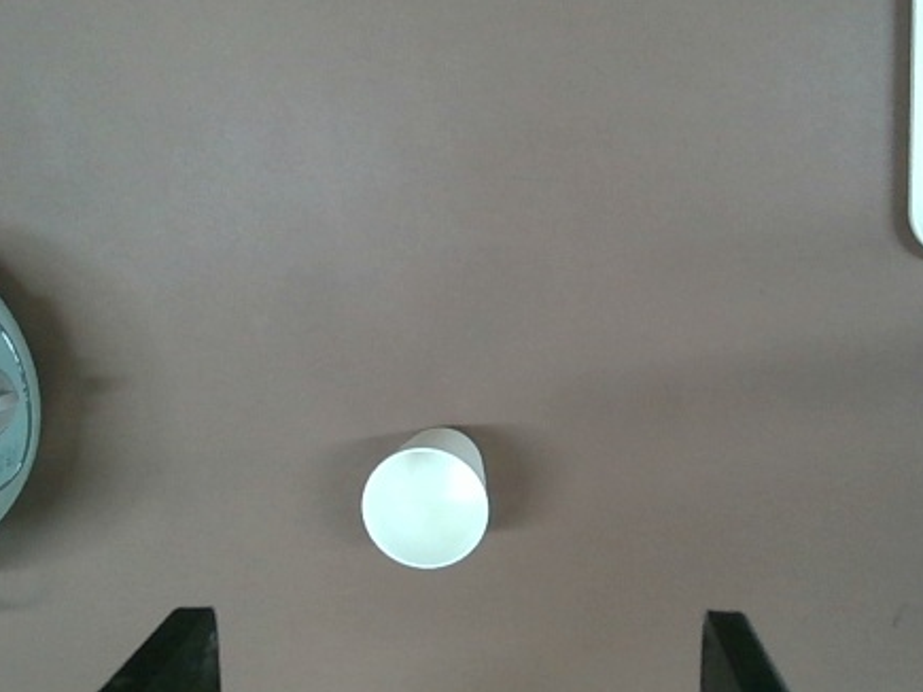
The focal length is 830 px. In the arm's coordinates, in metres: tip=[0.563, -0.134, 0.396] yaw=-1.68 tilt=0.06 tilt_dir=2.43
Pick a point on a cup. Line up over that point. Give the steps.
Cup: pixel (427, 506)
Going straight down, the gripper lands at: (518, 353)
Gap right in the image ≈ -0.055 m
Gap up in the image ≈ -0.085 m
Image right, in the arm's axes = (cos(yaw), sin(yaw)) = (cos(-1.68), sin(-1.68)) = (-0.109, -0.994)
Image up, in the arm's axes = (-sin(yaw), cos(yaw)) = (0.994, -0.109)
Move = gap right × image right + gap up × image up = -0.055 × (-0.109, -0.994) + (-0.085) × (0.994, -0.109) = (-0.078, 0.064) m
New position = tip + move = (0.563, -0.134) + (-0.078, 0.064) = (0.485, -0.070) m
Length of the move = √((-0.078)² + 0.064²) = 0.101 m
Lined up before the move (within 0.02 m)? 0.101 ≥ 0.02, so no
